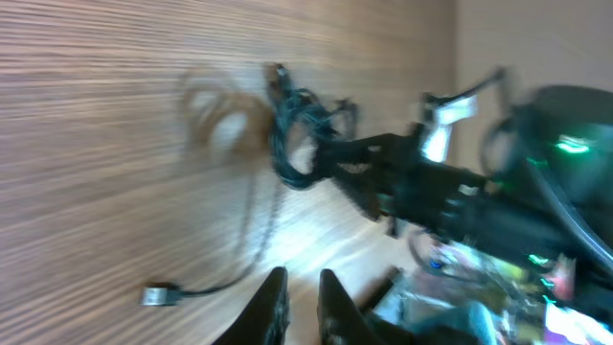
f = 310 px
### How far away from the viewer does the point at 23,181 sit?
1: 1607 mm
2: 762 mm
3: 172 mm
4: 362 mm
3: 172 mm

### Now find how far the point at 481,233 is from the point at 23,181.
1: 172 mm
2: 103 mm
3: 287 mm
3: 287 mm

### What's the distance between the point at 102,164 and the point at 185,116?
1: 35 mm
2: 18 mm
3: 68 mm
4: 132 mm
3: 68 mm

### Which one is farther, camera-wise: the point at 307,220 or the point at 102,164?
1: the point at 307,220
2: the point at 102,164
1: the point at 307,220

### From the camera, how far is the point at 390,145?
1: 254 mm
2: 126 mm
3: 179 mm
1: 254 mm

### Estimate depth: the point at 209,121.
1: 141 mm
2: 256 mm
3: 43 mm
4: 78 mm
2: 256 mm

